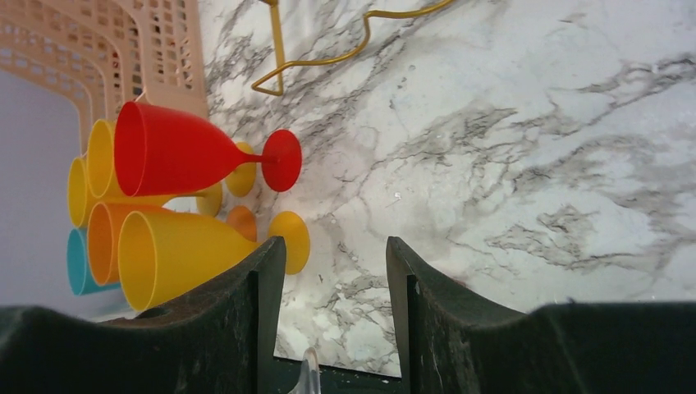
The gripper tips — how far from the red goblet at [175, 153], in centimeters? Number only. 21.5
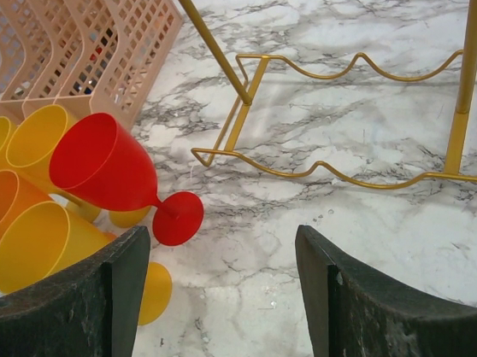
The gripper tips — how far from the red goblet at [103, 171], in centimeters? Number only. 20.8
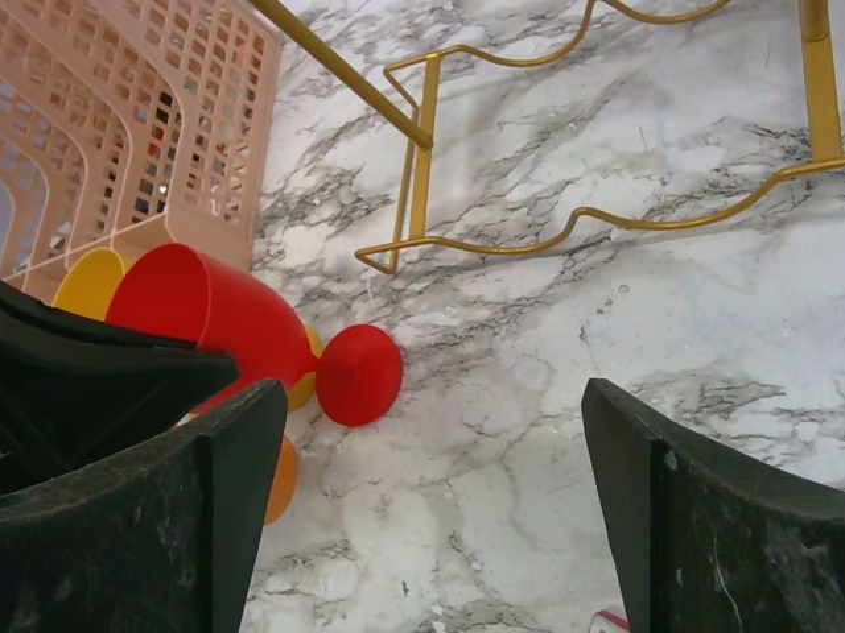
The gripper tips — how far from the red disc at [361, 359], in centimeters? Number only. 28.3
